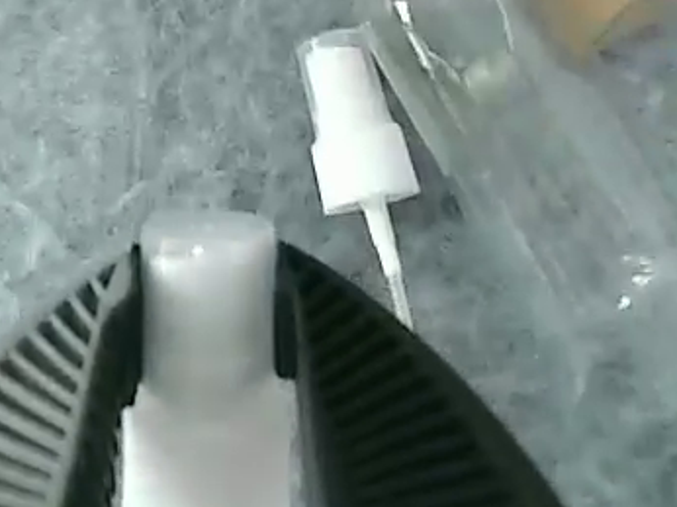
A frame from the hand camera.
Relative to the camera, the spot at (664, 382) sits at a depth of 22 cm.
The direct distance between the spot at (613, 208) and the spot at (513, 71) works out to 4 cm.
The Euclidean distance from the spot at (374, 392) to the spot at (407, 65) measures 14 cm.
The distance between the lens and the spot at (407, 65) is 23 cm.
The spot at (511, 159) and the spot at (605, 496) are 8 cm apart.
From the viewpoint of this photo, the spot at (374, 392) is 11 cm away.
The depth at the spot at (511, 159) is 22 cm.
The spot at (605, 496) lies at roughly 22 cm from the camera.
